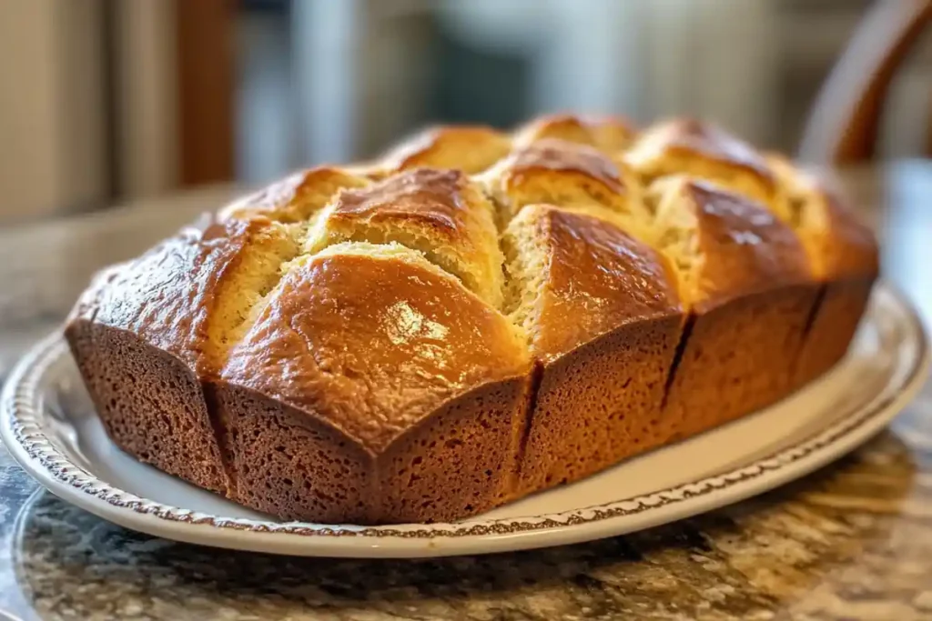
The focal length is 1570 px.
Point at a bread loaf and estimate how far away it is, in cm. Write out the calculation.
Pixel: (473, 315)
Edges: (87, 388), (876, 248)
Size in pixels = sqrt((876 - 87)**2 + (388 - 248)**2) = 801 px
Physical size ~ 22.0 cm
Depth = focal length * physical size / size in pixels = 1570 * 22.0 / 801 = 43.1 cm
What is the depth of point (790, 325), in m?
0.506
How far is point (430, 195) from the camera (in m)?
0.439
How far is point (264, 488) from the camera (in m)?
0.405
